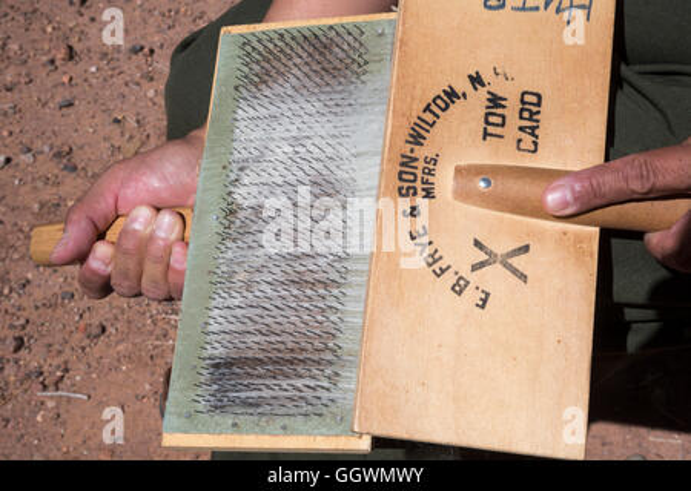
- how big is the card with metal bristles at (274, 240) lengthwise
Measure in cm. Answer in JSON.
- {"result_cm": 20.4}
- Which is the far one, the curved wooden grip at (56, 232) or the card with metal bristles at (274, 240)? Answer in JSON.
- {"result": "curved wooden grip"}
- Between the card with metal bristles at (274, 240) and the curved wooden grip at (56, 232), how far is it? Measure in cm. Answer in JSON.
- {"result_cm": 15.0}
